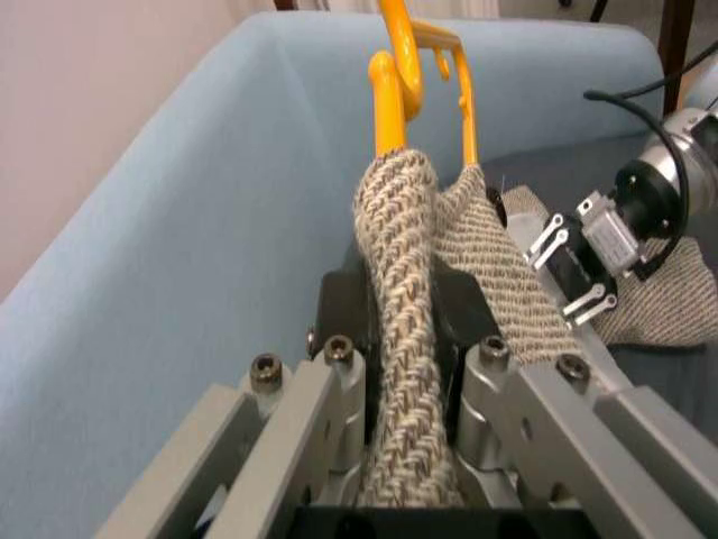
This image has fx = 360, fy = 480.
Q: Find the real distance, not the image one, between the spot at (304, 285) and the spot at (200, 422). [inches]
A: ~23 inches.
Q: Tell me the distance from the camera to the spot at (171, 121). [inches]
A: ~20 inches.
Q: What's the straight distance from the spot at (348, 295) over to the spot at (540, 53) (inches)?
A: ~22 inches.
